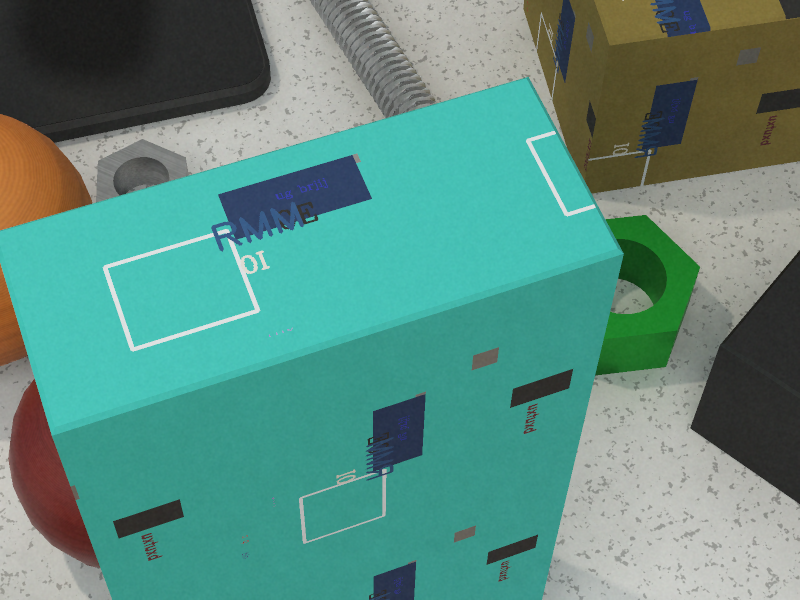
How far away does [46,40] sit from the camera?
50.8cm

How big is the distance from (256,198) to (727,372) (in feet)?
0.620

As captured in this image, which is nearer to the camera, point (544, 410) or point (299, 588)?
point (544, 410)

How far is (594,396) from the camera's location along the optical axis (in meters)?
0.453

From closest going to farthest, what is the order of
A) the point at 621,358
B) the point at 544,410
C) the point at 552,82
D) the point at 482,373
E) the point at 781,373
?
the point at 482,373
the point at 544,410
the point at 781,373
the point at 621,358
the point at 552,82

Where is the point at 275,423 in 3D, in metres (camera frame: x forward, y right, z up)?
(0.264, -0.020, -0.020)

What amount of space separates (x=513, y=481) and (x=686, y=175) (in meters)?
0.196

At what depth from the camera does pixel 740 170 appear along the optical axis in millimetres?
494

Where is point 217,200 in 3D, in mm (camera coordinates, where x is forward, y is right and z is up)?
(263, -29, 16)

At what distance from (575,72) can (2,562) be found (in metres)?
0.210

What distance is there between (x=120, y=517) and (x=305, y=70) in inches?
10.49

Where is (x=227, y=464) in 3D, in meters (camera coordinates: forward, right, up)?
(0.269, -0.029, -0.027)

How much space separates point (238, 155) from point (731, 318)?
0.508 feet

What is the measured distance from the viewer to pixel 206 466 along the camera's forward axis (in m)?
0.267

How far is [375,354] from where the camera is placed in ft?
0.843

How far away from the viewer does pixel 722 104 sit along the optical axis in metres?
0.463

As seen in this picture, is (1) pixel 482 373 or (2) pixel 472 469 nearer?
(1) pixel 482 373

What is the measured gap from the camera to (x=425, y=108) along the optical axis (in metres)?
0.273

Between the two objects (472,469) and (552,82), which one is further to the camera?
(552,82)

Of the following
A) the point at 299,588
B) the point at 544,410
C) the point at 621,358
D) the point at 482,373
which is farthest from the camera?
the point at 621,358

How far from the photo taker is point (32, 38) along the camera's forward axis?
508mm

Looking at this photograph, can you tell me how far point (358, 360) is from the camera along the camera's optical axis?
0.256 metres

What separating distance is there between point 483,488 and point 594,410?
0.456ft
